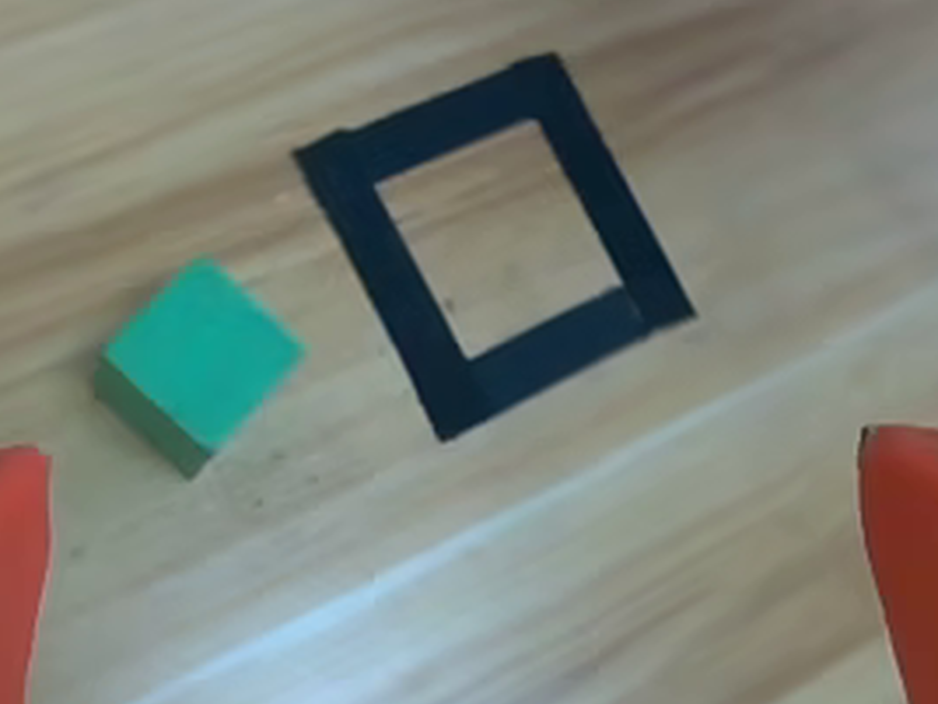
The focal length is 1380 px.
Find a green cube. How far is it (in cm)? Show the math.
Pixel: (201, 362)
Opposite edges: (140, 314), (248, 414)
Span in the image = √((248 - 140)² + (414 - 314)²) = 147 px
Actual span ≈ 3.9 cm
Distance = focal length · actual span / span in the image = 1380 · 3.9 / 147 = 36.6 cm
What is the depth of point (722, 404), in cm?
45.0
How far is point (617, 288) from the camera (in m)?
0.45
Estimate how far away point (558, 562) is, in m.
0.42
